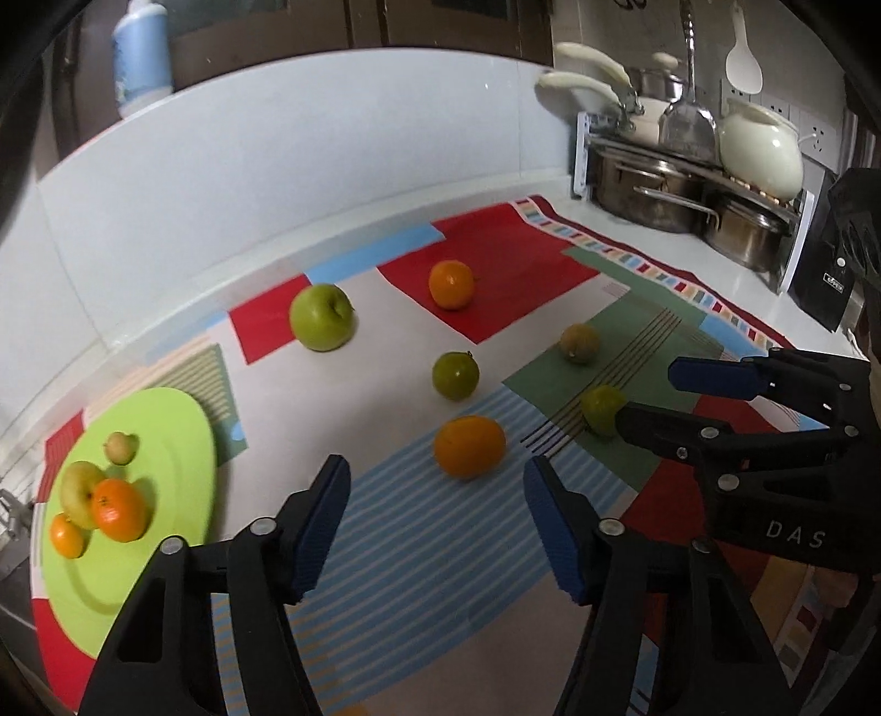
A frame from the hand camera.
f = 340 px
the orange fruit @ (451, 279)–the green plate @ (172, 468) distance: 24.7 cm
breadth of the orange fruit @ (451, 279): 3.5 cm
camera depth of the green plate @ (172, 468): 16.9 cm
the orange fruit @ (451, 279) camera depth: 25.5 cm
